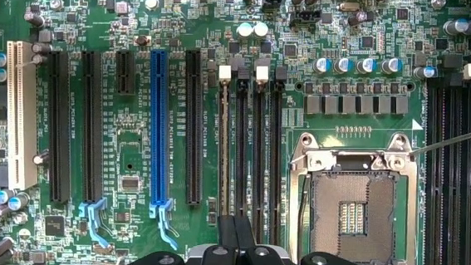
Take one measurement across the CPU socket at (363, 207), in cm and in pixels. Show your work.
Actual span: about 7.7 cm
Edges: (290, 206), (416, 208)
Span in the image = sqrt((416 - 290)^2 + (208 - 206)^2) = 126 px
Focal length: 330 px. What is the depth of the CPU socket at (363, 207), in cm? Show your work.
Depth = focal length * actual span / span in the image = 330 * 7.7 / 126 = 20.2 cm
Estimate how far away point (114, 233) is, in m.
0.202
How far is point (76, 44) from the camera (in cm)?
20.0
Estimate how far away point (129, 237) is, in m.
0.202
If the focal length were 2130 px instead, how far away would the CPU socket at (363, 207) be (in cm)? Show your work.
Depth = focal length * actual span / span in the image = 2130 * 7.7 / 126 = 130.2 cm
